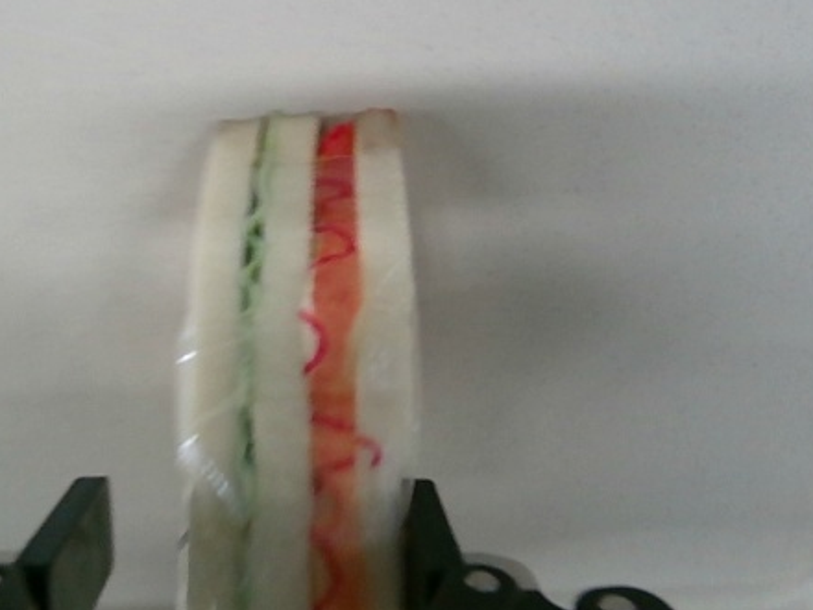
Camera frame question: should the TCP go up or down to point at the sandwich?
up

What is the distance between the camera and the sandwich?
~5.3 inches

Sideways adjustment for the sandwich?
0.4 inches to the right

